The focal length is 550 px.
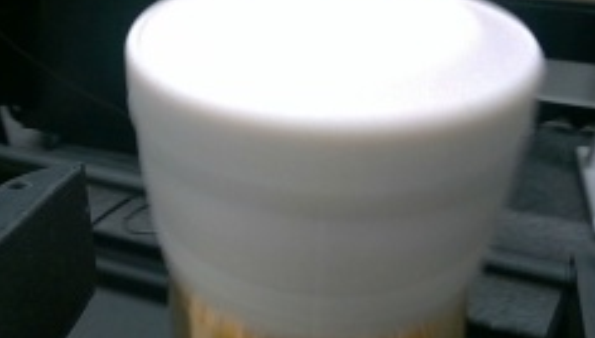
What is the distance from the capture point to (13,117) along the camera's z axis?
1902 millimetres

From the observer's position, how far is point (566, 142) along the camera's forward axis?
2.176m

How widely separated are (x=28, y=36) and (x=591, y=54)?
6.072ft

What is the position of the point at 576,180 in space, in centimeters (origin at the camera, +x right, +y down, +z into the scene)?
(101.2, 4.0, 197.6)

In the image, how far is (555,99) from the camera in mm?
1891

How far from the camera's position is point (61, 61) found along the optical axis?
5.667 ft

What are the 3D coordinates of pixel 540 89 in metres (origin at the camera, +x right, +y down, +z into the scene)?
(0.851, -0.278, 1.891)

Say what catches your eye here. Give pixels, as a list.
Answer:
- white-lidded jar (334, 152)

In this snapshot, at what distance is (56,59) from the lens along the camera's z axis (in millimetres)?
1725

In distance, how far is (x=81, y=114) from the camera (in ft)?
6.078

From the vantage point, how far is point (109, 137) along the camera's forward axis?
1896 millimetres

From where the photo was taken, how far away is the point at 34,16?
5.330ft
